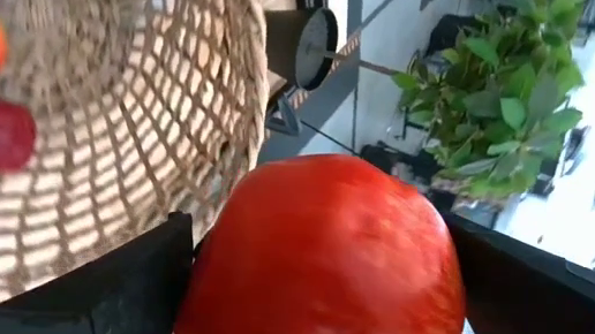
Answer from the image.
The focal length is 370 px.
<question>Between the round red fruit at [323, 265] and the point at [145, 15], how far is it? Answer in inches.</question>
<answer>15.0 inches</answer>
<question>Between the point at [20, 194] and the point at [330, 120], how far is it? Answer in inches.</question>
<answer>112.4 inches</answer>
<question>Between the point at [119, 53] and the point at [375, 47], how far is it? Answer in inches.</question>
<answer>123.6 inches</answer>
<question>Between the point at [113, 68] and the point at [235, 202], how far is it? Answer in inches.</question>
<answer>13.4 inches</answer>
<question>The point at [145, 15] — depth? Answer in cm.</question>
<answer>37.4 centimeters</answer>
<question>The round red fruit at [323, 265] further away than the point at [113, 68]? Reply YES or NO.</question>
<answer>NO</answer>
